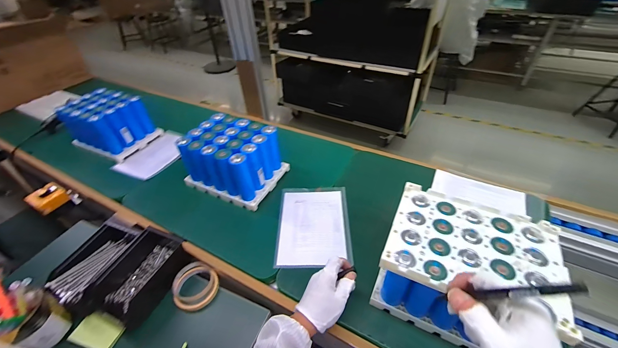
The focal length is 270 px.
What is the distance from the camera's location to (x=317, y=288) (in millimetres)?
442

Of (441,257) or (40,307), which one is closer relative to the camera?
(441,257)

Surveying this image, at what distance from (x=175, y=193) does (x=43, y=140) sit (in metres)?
0.670

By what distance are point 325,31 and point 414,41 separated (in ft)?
2.533

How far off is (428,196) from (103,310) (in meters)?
0.674

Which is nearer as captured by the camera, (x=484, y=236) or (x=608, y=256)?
(x=484, y=236)

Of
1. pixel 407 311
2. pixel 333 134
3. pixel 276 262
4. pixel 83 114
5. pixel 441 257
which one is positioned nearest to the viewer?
pixel 441 257

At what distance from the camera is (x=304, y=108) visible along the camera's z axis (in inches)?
99.88

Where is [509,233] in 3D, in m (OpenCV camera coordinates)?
(0.322, 0.095, 0.427)

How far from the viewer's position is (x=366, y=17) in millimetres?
2133

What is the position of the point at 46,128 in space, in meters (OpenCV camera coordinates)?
(-0.984, -0.171, 1.006)

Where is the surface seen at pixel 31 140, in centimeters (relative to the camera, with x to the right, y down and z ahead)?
(-102.6, -12.3, 99.1)

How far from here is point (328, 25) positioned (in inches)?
84.56

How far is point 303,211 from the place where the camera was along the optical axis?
66.6 centimetres

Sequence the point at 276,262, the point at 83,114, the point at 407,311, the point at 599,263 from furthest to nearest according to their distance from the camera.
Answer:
the point at 599,263, the point at 83,114, the point at 276,262, the point at 407,311

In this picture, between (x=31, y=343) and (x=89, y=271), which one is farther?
(x=89, y=271)

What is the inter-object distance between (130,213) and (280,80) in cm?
197.9

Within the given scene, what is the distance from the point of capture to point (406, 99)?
2.053m

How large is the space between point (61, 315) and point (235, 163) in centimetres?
43.7

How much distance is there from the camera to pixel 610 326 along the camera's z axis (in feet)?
4.314

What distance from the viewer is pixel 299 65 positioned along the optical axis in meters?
2.310

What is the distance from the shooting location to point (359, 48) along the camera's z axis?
7.542 feet

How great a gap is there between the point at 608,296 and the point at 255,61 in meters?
1.983
